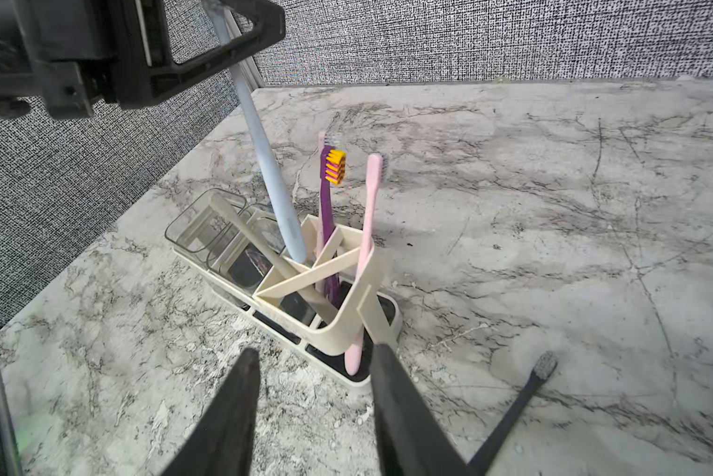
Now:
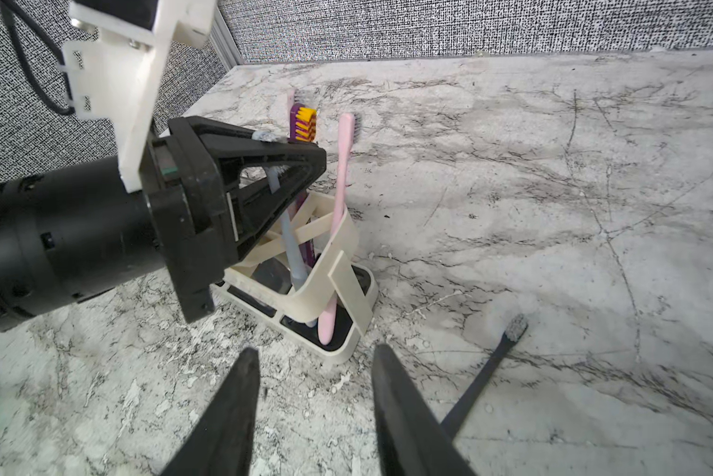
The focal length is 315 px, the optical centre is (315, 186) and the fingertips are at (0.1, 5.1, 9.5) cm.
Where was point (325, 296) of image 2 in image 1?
[353, 330]
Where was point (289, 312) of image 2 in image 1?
[315, 342]
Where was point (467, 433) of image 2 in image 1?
[497, 473]
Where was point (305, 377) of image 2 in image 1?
[330, 407]
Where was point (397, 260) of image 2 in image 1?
[421, 290]
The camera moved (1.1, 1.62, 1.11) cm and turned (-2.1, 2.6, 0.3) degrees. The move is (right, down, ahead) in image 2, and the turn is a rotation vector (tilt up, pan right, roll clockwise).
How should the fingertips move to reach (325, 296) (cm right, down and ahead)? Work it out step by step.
In image 1: (353, 330)
Lens distortion: small, but non-square pixels can throw off triangulation
Depth ≈ 21.3 cm
Right of the camera ≈ 0.7 cm
Down from the camera ≈ 7.0 cm
From the fingertips = (right, down, depth) - fingertips = (0.7, 7.0, 21.3) - (0.1, 5.1, 9.5) = (0.6, 1.9, 11.8) cm
Would the fingertips close on that exact spot? no
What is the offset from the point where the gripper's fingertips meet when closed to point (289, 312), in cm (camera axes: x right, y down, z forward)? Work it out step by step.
In image 1: (315, 342)
Lens distortion: small, but non-square pixels can throw off triangulation
Depth ≈ 20.9 cm
Right of the camera ≈ -1.7 cm
Down from the camera ≈ 7.8 cm
From the fingertips = (right, down, depth) - fingertips = (-1.7, 7.8, 20.9) - (0.1, 5.1, 9.5) = (-1.8, 2.7, 11.4) cm
Would the fingertips close on that exact spot? no
